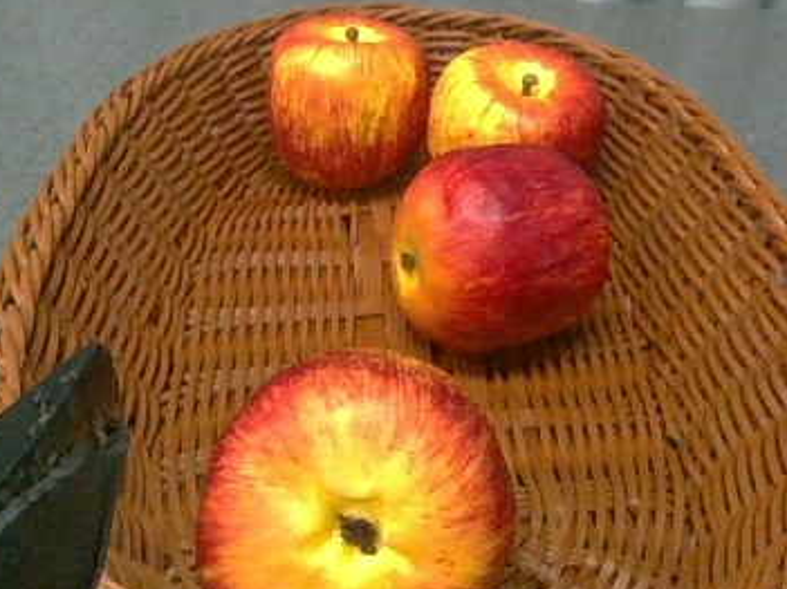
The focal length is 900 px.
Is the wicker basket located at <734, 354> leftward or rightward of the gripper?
right
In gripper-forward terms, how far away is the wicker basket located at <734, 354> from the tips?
12.8 centimetres
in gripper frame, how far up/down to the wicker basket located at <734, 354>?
down: 11.6 centimetres
